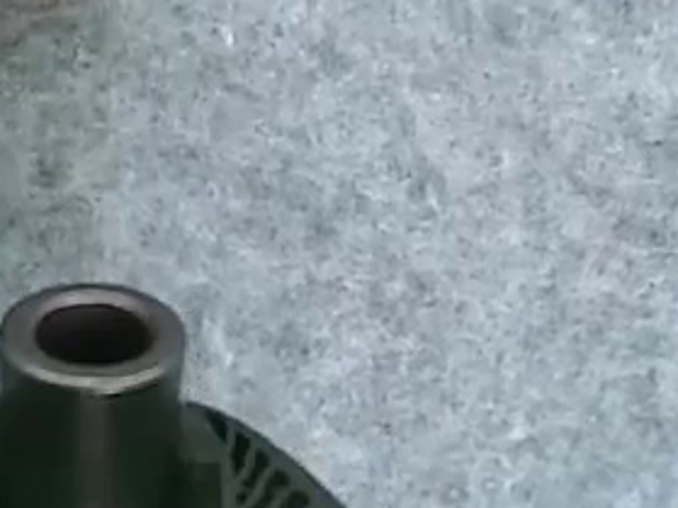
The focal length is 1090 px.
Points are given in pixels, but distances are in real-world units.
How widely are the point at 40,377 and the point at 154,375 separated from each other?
0.01 metres

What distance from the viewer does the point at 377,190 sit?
17.3cm

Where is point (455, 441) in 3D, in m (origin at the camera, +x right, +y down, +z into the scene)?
(0.017, 0.028, 0.168)

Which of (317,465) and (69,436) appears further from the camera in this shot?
(317,465)

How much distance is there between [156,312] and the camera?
4.57 inches

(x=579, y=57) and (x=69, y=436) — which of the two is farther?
(x=579, y=57)

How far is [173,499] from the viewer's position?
4.59 inches

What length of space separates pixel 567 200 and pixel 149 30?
71mm

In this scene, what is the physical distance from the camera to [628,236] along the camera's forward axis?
0.575 ft

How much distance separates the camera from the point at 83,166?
0.556ft

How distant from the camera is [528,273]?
6.81 inches

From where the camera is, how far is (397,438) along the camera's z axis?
0.17m

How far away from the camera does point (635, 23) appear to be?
182mm

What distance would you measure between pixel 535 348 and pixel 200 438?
6.9cm

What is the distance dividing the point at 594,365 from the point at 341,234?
43 mm

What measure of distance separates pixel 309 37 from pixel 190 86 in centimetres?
2.1

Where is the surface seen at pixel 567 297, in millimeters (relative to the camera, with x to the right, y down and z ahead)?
(35, 7, 173)

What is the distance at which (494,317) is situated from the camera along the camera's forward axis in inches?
6.74

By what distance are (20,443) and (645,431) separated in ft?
0.33

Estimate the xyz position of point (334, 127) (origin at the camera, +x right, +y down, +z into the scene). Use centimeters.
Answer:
(-0.1, -2.0, 17.4)
